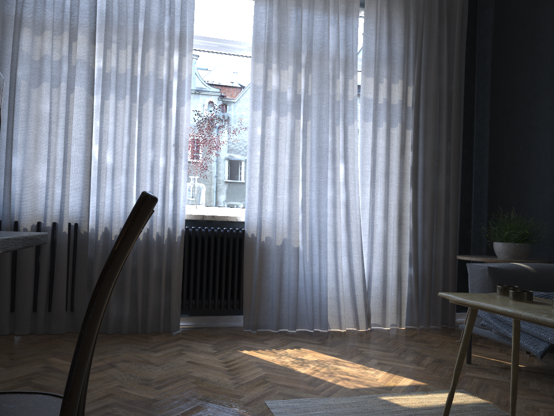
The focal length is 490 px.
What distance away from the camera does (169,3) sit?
3493 millimetres

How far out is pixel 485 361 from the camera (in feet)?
9.64

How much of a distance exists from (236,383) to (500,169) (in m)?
2.86

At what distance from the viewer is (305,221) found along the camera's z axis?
12.0 feet

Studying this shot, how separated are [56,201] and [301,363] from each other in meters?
1.95

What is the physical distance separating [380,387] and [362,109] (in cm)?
224

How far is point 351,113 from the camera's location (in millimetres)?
3796

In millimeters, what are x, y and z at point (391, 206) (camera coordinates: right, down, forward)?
(905, -8, 3880)

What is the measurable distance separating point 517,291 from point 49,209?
2.83m

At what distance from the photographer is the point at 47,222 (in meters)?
3.24

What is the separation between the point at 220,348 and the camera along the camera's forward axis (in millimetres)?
3020

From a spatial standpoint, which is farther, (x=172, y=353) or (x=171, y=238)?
(x=171, y=238)

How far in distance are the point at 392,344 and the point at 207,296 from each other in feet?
4.40

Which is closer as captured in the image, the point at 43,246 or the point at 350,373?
the point at 350,373

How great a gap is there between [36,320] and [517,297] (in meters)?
2.89

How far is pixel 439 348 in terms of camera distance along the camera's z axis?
10.6 feet

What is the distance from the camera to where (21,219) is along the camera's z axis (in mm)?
3192

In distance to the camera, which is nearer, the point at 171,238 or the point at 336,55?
the point at 171,238

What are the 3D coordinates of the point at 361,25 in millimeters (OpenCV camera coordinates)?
(736, -1592, 4326)

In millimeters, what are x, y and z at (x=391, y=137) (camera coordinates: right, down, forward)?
(906, -560, 3896)

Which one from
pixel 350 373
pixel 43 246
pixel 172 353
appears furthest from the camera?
pixel 43 246

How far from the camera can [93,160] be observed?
3.32 meters

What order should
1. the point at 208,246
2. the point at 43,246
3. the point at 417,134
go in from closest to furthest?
the point at 43,246, the point at 208,246, the point at 417,134
